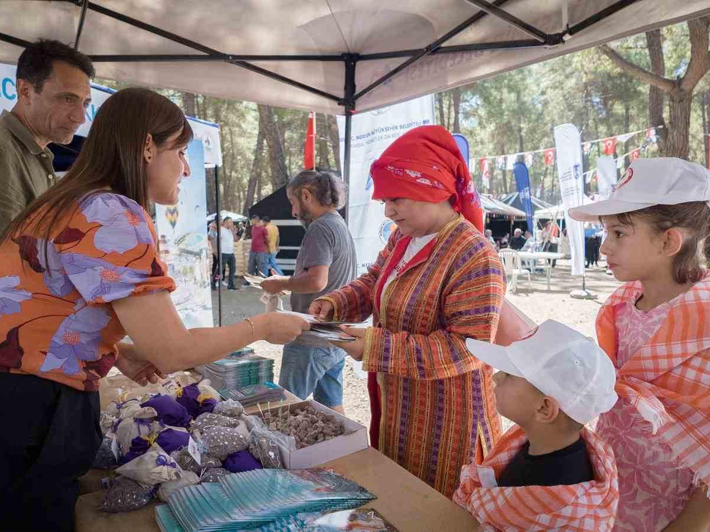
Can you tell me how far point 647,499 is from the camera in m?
1.56

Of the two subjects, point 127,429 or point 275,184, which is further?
point 275,184

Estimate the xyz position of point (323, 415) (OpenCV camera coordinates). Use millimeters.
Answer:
(-111, 522, 1854)

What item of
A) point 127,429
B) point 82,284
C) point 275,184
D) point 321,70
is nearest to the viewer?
point 82,284

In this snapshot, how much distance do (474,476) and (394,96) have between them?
9.19 feet

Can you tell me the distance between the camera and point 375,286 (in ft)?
6.95

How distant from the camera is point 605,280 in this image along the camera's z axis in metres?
16.0

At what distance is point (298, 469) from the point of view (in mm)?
1512

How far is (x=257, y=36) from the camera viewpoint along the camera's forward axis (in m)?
3.31

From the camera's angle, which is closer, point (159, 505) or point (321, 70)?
point (159, 505)

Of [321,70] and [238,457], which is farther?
[321,70]

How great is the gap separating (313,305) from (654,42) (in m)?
11.4

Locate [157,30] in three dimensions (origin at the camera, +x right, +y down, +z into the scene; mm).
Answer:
(-1151, -1374, 3037)

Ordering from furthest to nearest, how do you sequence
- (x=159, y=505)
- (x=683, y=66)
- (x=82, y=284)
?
(x=683, y=66)
(x=159, y=505)
(x=82, y=284)

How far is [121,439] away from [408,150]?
129 cm

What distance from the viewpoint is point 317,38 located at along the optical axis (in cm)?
341

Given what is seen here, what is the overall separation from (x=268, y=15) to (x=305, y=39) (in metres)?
0.38

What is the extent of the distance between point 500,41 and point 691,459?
7.47 feet

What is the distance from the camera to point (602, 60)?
636 inches

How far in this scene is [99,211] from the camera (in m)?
1.11

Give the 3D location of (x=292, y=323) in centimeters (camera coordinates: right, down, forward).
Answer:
(-19, 18, 162)

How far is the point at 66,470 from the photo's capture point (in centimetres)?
114

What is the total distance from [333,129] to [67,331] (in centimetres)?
1925
